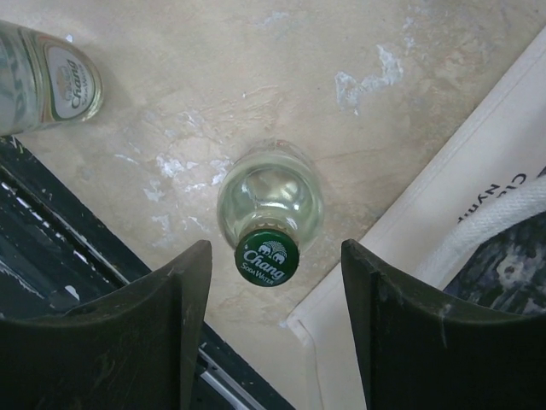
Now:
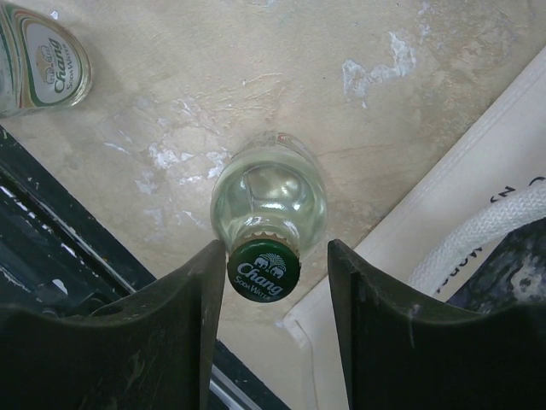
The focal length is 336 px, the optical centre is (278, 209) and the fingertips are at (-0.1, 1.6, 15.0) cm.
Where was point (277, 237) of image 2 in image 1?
[278, 227]
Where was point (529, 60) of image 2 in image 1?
[507, 67]
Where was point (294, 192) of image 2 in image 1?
[294, 194]
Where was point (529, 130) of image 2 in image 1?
[511, 131]
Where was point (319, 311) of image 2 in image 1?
[321, 310]
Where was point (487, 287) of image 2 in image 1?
[476, 277]
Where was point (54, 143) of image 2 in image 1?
[67, 156]
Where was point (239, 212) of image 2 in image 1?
[242, 209]
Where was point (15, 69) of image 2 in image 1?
[39, 88]
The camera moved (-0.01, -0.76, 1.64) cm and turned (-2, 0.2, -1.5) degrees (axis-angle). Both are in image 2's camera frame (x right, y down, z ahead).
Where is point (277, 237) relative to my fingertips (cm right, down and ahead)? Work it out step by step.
In image 1: (278, 227)
Lens distortion: small
Without the rotation = (278, 227) rotated by (2, -0.2, 1.5) degrees = (277, 215)
Shift in y = 215 - 237 = -22 px
Pixels from centre = 215 - 209 = 6 px
Depth = (focal length × move down - pixels from centre × move ahead) / shift = (336 × (-0.76) - 6 × 1.64) / (-22) = (-255.36 - 9.84) / (-22) = -265.2 / (-22) = 12.1 cm
Right of the camera = (x - centre x) × depth / focal length = (277 - 278) × 12.1 / 336 = 0.0 cm
Down from the camera = (y - centre y) × depth / focal length = (237 - 209) × 12.1 / 336 = 1.0 cm
From the fingertips = (right, down, depth) - fingertips = (0.0, 1.0, 12.1) - (-0.1, 1.6, 15.0) = (0.1, -0.6, -2.9) cm
Would the fingertips close on that exact spot? no
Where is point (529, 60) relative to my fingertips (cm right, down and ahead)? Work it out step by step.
In image 1: (507, 67)
Lens distortion: small
Without the rotation = (507, 67) rotated by (2, -0.2, 1.5) degrees = (513, 59)
Shift in x = 513 - 529 = -16 px
Pixels from centre = 513 - 278 = 235 px
Depth = (focal length × move right - pixels from centre × move ahead) / shift = (336 × (-0.01) - 235 × 1.64) / (-16) = (-3.36 - 385.4) / (-16) = -388.76 / (-16) = 24.3 cm
Right of the camera ≈ 18.4 cm
Down from the camera ≈ -10.9 cm
From the fingertips = (right, down, depth) - fingertips = (18.4, -10.9, 24.3) - (-0.1, 1.6, 15.0) = (18.5, -12.5, 9.3) cm
Would the fingertips close on that exact spot? no
